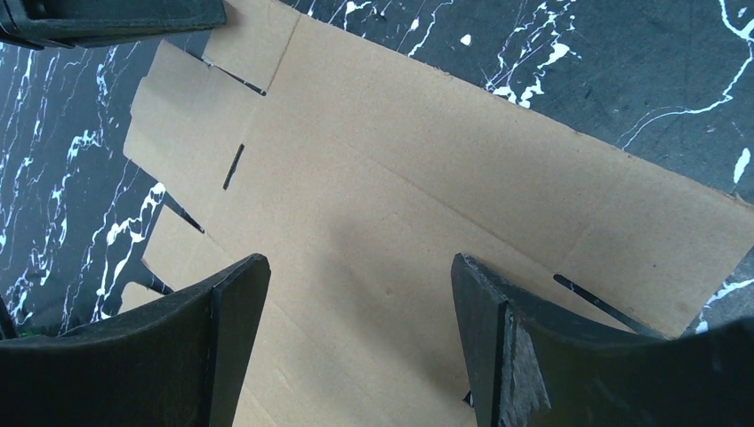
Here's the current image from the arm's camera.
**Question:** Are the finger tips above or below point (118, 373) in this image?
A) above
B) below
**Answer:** A

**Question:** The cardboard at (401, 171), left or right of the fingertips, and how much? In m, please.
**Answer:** 0.019 m to the right

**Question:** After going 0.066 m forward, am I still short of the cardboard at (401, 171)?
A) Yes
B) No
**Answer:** B

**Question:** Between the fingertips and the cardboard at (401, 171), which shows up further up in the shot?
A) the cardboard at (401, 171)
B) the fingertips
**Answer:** A

